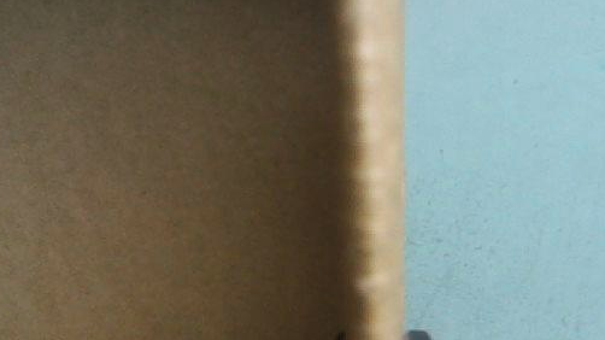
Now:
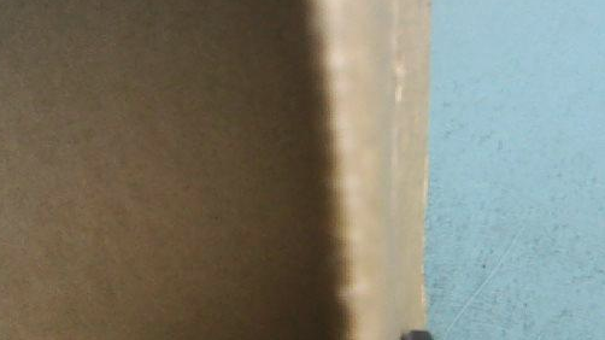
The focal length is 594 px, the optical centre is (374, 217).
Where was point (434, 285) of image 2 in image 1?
hidden
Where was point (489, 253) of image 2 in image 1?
hidden
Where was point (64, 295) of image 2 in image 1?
out of view
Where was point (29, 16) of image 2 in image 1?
out of view
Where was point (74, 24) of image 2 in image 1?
out of view
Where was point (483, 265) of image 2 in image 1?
hidden
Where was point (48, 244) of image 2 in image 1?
out of view
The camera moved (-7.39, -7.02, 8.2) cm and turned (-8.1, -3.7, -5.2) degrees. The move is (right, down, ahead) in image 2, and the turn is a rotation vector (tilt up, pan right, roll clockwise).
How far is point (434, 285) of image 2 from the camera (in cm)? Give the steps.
Match in image 1: hidden, so can't triangulate
Estimated depth: about 33.1 cm
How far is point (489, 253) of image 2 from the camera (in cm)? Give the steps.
Match in image 1: hidden, so can't triangulate
Estimated depth: about 33.6 cm
